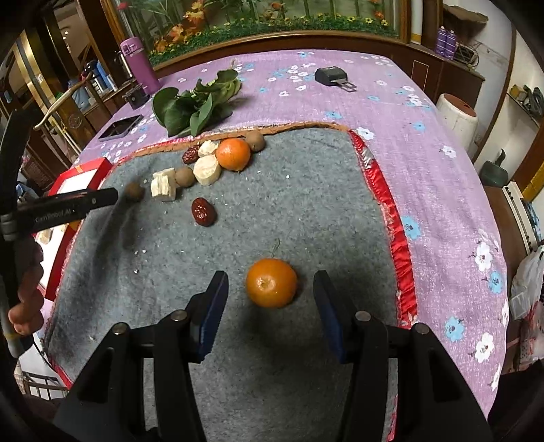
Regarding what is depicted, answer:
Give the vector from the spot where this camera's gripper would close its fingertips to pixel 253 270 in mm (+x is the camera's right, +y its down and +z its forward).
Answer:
(-12, -7, 3)

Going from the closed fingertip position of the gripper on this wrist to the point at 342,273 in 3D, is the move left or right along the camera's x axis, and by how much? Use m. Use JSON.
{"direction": "right", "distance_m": 0.052}

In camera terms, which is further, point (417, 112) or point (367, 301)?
point (417, 112)

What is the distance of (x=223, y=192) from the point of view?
20.3cm

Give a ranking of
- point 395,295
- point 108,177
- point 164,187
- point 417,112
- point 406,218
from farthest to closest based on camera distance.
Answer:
point 108,177 > point 417,112 > point 164,187 > point 406,218 > point 395,295

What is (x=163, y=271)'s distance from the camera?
169 mm

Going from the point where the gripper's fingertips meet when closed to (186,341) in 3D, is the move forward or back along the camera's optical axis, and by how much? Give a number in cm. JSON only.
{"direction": "back", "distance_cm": 6.4}

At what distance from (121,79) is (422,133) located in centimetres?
186.6

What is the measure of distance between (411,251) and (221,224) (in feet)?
0.547

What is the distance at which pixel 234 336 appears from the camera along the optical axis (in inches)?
5.24

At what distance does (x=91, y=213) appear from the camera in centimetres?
23.2

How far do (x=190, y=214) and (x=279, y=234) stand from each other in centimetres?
9.2

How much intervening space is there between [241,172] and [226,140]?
0.037 metres

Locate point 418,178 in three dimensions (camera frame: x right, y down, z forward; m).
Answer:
(0.156, -0.048, 0.177)

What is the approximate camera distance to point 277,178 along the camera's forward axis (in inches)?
7.85

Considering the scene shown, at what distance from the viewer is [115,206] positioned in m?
0.227

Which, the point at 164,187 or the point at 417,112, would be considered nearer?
the point at 164,187

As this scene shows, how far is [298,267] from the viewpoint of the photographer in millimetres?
153

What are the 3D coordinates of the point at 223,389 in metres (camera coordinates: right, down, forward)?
(-0.033, 0.119, 0.114)

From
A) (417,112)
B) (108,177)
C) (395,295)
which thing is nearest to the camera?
(395,295)

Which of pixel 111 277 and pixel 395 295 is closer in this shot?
pixel 395 295

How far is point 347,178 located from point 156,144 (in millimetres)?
272

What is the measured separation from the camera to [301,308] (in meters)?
0.136

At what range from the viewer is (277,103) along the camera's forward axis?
0.287 metres

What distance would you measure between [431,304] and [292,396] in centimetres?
12.3

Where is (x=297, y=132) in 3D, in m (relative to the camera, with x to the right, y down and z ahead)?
(0.031, -0.104, 0.219)

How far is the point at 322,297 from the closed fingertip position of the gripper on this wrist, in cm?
4.1
